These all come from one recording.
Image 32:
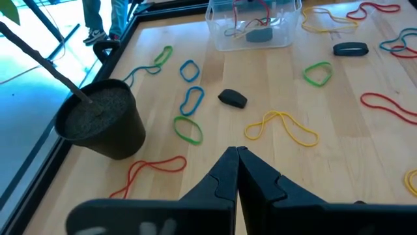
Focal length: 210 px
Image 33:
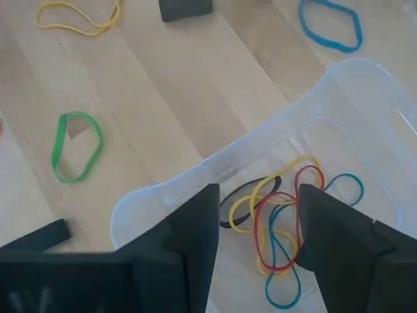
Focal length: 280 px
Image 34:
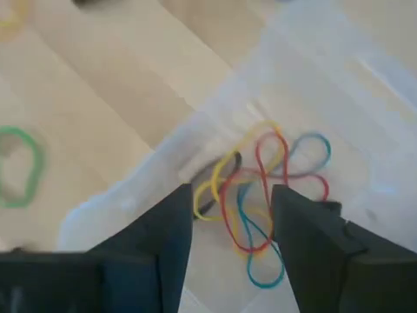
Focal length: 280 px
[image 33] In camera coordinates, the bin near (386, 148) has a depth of 23.2cm.
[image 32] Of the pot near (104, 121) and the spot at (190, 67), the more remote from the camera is the spot at (190, 67).
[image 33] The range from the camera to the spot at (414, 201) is 22.1cm.
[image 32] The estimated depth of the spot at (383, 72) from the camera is 37.6cm.
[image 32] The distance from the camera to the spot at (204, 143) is 35.7cm.
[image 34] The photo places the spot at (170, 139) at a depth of 22.9cm.
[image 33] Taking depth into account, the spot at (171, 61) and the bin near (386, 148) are 21.1cm apart.
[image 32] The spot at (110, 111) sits 32.7cm from the camera.
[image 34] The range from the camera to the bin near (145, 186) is 22.7cm.
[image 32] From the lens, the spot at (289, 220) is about 4.6cm away.
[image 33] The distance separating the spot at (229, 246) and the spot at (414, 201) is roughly 15.8cm.
